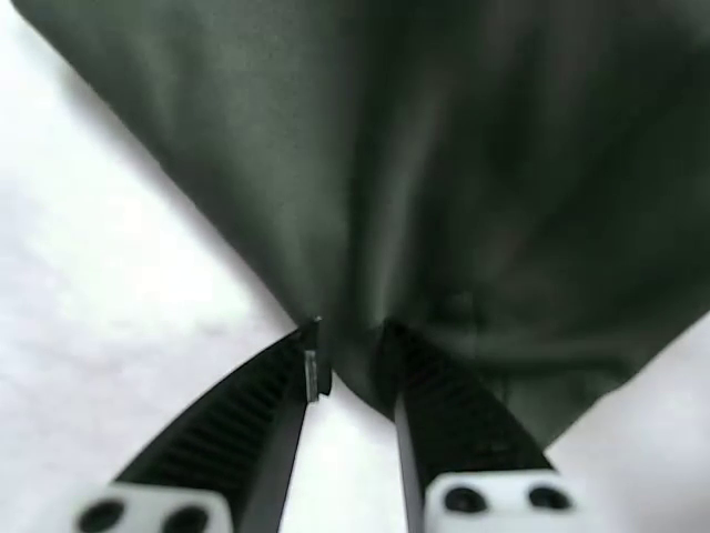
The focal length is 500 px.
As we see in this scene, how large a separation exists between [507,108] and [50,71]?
11.6cm

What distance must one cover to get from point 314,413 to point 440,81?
9.5 centimetres

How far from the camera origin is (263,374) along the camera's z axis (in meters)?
0.11

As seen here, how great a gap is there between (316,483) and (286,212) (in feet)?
0.26

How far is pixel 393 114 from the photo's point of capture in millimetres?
124

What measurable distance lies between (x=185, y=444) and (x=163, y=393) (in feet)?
0.20

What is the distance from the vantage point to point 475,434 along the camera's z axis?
88 millimetres

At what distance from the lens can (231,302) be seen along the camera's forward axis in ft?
0.45

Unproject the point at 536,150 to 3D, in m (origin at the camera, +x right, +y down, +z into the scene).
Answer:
(0.048, -0.027, 0.126)

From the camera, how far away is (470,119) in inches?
4.89

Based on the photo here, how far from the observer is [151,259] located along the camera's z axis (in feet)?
0.45

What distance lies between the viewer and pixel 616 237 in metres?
0.13

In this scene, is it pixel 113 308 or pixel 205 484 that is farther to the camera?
pixel 113 308

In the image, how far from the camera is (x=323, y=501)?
0.485ft

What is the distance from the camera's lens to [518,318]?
0.13 meters

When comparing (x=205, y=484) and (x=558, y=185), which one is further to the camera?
(x=558, y=185)

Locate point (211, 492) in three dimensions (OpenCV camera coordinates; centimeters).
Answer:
(-2.0, 3.6, 7.8)

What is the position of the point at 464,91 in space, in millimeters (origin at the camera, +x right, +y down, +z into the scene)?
(29, -41, 123)

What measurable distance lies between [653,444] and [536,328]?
49 millimetres

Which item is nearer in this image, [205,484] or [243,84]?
[205,484]

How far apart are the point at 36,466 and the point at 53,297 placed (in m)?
0.05
